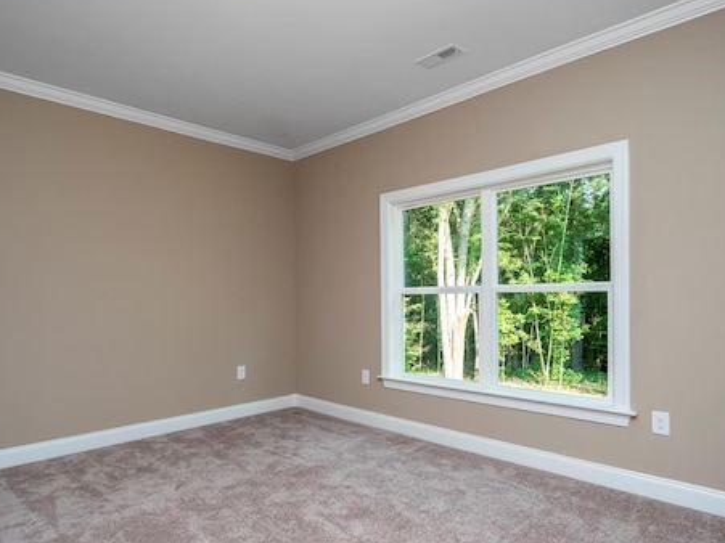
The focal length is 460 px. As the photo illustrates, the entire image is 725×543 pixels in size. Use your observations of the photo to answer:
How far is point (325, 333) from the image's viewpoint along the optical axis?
450 cm

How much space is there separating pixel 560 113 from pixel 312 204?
8.11 feet

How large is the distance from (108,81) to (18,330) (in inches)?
71.7

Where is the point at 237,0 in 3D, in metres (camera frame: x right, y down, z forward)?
(-0.64, -1.37, 2.44)

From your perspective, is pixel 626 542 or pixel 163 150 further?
pixel 163 150

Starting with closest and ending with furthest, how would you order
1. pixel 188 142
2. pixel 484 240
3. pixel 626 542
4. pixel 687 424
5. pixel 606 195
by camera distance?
pixel 626 542
pixel 687 424
pixel 606 195
pixel 484 240
pixel 188 142

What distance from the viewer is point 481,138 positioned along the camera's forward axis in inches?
133

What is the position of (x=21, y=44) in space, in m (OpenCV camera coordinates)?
(-2.00, -1.33, 2.79)

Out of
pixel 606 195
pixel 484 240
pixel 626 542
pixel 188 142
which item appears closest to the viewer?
pixel 626 542

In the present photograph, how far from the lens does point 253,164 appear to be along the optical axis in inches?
181

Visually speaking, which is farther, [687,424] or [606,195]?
[606,195]

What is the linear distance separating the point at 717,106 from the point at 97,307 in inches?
163

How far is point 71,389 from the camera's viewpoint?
3356mm

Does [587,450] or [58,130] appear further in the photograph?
[58,130]

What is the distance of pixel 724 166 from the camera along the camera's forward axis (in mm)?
2396

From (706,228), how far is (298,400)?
369 centimetres

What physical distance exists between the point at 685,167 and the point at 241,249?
3.48 meters

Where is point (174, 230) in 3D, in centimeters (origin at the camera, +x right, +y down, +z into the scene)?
(-161, -34, 399)

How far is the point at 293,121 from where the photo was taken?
13.2 ft

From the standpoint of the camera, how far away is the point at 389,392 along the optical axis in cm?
389

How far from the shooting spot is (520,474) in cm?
284

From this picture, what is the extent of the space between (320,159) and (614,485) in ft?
11.8

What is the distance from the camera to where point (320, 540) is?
6.81ft
